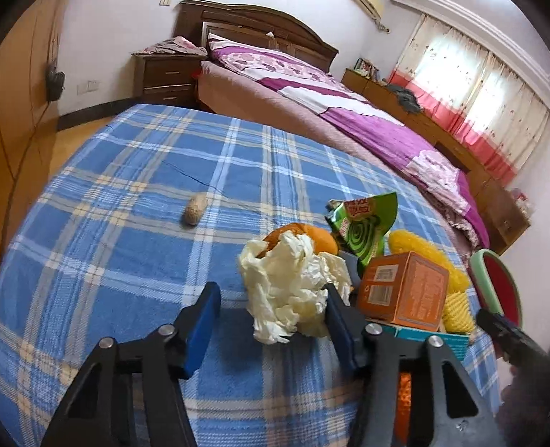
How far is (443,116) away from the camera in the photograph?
217.8cm

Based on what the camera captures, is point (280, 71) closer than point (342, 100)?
No

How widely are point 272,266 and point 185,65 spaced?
1.605 meters

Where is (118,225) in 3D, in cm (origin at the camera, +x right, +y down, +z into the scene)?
(-11.2, 0.0, 12.8)

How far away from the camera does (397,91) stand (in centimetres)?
232.9

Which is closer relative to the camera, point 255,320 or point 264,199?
point 255,320

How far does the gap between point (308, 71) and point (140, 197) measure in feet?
6.941

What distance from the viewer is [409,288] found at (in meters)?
0.107

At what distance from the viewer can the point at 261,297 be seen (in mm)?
93

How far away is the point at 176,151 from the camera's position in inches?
8.11

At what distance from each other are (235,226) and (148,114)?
0.231 metres

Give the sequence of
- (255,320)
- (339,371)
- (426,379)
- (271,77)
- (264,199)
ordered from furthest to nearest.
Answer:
(271,77)
(264,199)
(339,371)
(255,320)
(426,379)

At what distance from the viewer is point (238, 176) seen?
0.210 meters

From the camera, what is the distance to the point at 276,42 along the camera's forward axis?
161.5cm

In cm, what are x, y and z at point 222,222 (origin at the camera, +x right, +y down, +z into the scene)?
(-4.0, -0.1, 16.5)

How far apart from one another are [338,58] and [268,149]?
324.7 cm

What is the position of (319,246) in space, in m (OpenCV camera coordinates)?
(0.030, 0.016, 0.148)

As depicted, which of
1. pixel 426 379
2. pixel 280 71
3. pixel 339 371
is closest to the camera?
pixel 426 379

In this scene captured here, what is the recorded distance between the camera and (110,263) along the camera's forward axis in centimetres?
10.9

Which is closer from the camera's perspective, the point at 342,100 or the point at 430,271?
the point at 430,271

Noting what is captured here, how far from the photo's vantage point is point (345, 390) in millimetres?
103

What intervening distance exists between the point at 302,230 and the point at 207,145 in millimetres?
161

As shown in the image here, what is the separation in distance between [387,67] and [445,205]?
10.700ft
